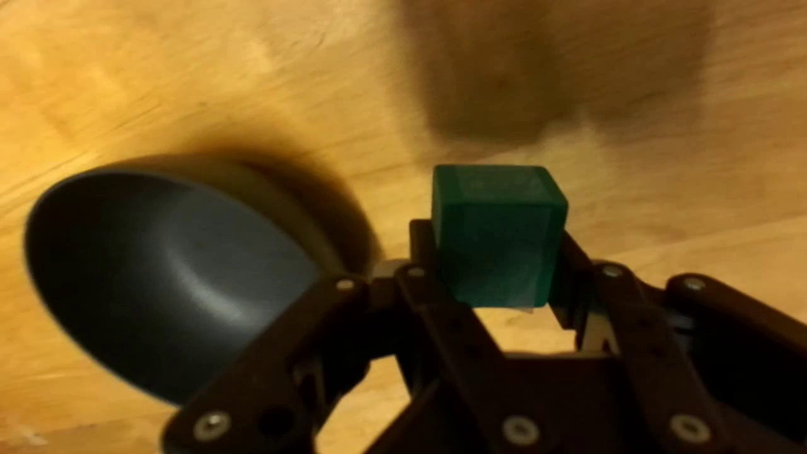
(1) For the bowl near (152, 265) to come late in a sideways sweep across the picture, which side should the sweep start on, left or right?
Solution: right
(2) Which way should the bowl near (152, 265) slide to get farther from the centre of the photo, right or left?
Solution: left
